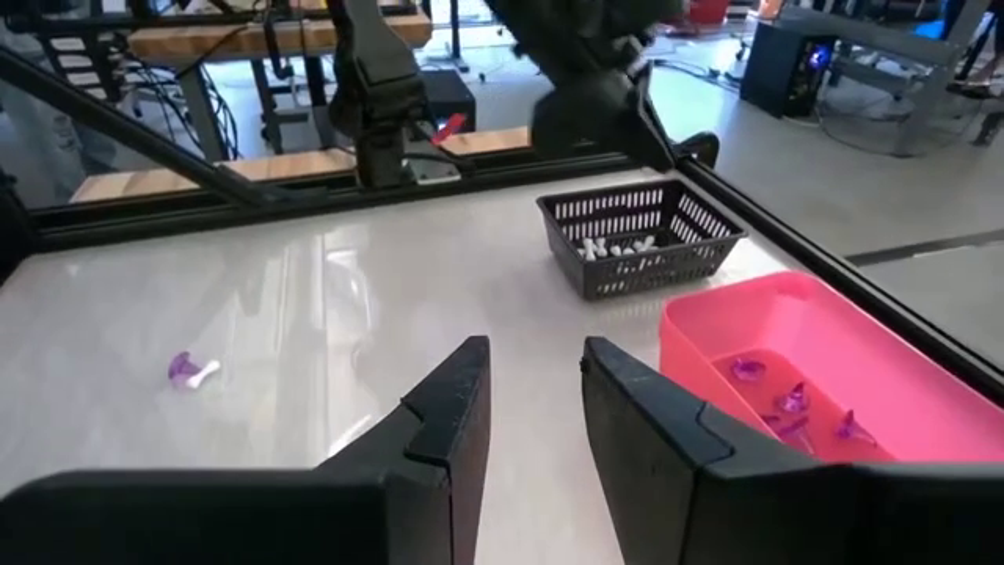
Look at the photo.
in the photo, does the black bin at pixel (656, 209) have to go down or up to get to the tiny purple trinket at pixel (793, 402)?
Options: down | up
down
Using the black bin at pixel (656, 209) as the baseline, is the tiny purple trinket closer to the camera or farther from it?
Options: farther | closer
closer
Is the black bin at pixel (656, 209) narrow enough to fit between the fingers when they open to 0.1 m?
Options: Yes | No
No
